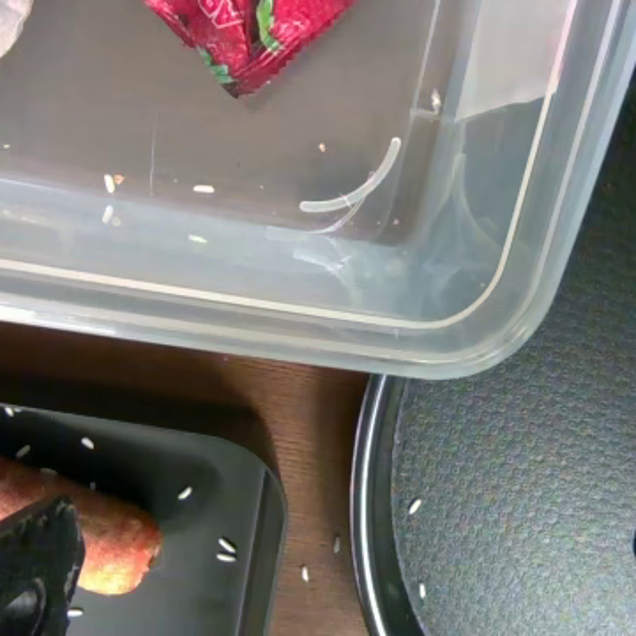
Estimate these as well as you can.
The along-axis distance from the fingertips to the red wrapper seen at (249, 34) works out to 114 mm.
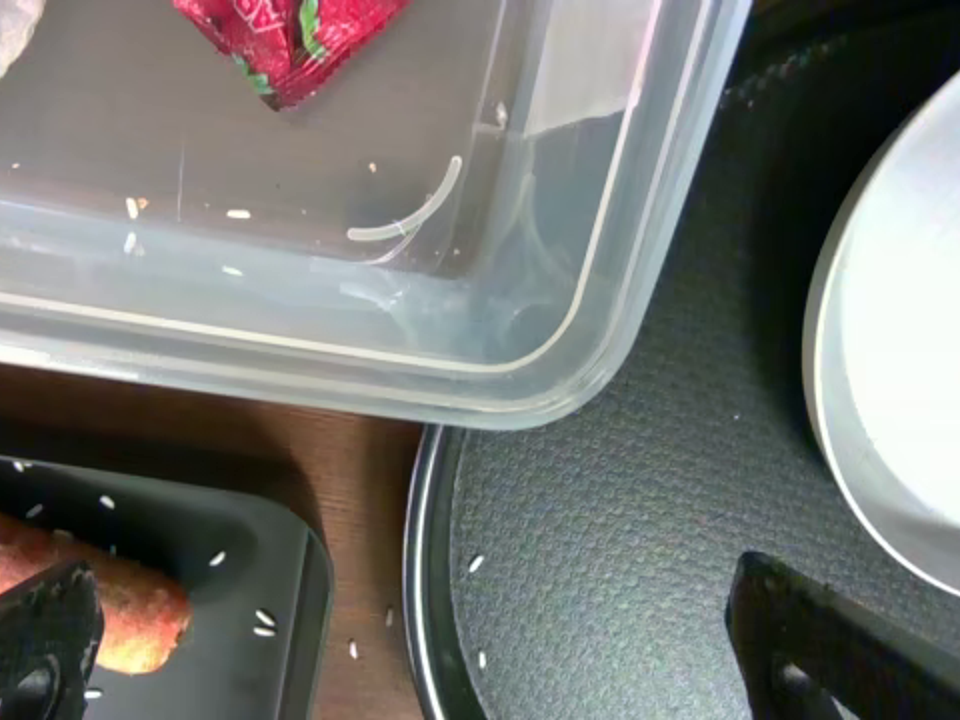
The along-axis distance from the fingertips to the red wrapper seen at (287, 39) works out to 114 mm.
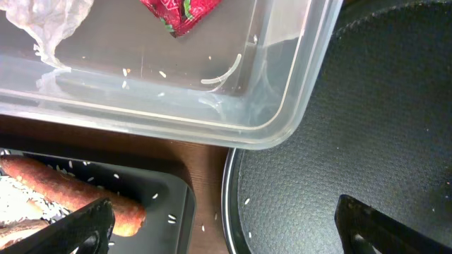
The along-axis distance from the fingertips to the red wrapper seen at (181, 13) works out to 114 mm.
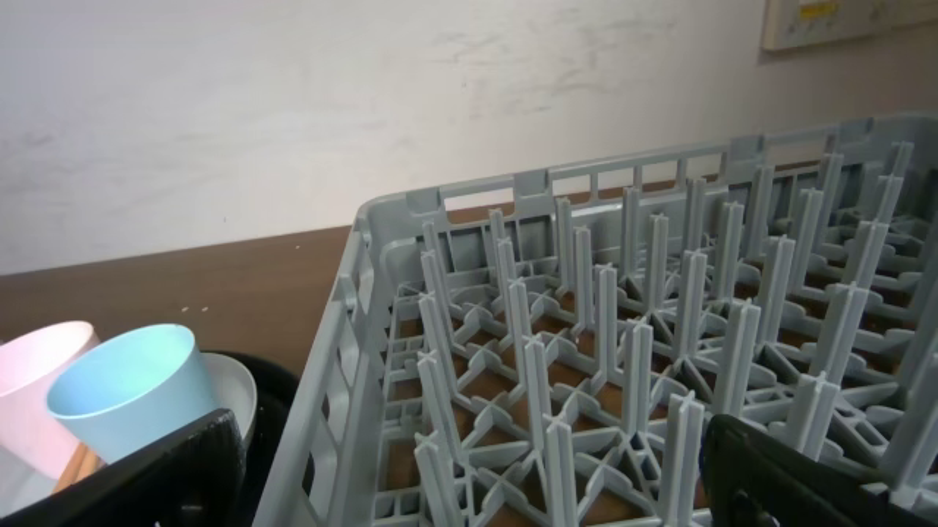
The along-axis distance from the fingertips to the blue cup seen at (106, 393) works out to 157 mm.
